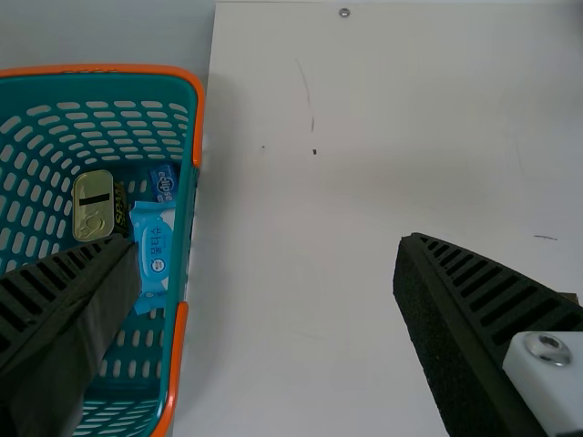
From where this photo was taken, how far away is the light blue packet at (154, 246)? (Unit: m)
0.448 m
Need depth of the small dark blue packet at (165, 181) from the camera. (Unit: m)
0.512 m
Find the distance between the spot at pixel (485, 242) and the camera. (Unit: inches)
14.3 in
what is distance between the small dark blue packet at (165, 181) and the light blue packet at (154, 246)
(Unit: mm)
109 mm
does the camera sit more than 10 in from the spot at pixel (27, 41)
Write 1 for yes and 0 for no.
1
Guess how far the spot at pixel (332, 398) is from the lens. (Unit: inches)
12.5 in
